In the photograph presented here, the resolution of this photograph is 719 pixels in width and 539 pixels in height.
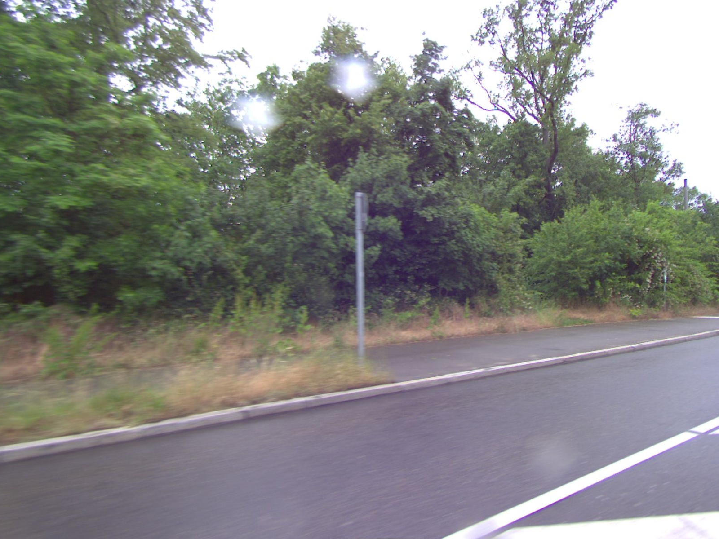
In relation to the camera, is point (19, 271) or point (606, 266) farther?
point (606, 266)

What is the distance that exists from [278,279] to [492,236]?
8.79m

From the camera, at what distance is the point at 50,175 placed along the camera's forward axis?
1103cm

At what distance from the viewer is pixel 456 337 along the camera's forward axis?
12.6m

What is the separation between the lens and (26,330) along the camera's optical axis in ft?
30.3

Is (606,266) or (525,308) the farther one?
(606,266)

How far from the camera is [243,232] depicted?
1181 cm

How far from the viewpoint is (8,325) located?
930cm

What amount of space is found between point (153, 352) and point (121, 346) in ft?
3.65

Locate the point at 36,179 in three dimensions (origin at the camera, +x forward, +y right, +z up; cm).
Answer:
(956, -662, 178)

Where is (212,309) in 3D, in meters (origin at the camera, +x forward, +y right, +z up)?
(10.07, -3.24, -0.85)

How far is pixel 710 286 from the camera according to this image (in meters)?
23.7

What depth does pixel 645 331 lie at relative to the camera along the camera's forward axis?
39.4ft

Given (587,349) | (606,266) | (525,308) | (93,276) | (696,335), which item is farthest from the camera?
(606,266)

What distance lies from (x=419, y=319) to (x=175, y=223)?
25.7 ft

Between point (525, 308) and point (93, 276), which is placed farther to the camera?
point (525, 308)

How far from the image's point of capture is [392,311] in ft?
44.1

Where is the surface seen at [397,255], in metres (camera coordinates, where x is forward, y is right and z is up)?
(14.08, 1.23, 0.42)

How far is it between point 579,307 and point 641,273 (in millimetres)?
2792

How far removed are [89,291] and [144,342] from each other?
2311 mm

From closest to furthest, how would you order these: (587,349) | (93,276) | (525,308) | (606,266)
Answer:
(587,349), (93,276), (525,308), (606,266)

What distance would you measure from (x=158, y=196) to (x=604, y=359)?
10038 mm

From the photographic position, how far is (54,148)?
30.1 ft
